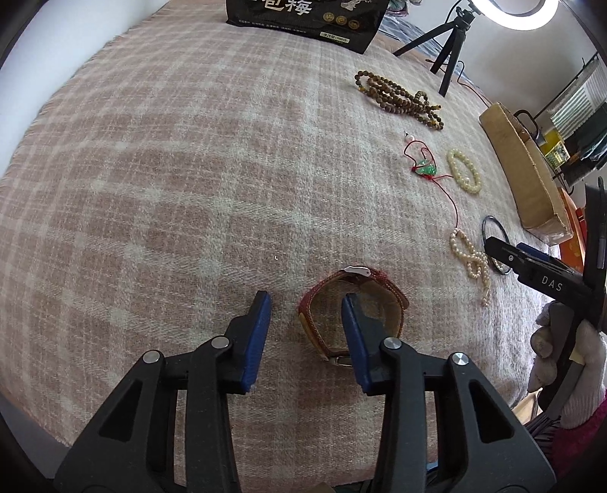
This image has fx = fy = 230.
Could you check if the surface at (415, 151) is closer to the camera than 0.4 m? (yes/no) Yes
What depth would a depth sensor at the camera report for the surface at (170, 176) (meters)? Approximately 0.127 m
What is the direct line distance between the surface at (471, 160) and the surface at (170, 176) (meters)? Approximately 0.328 m
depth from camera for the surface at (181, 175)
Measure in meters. Approximately 0.130 m
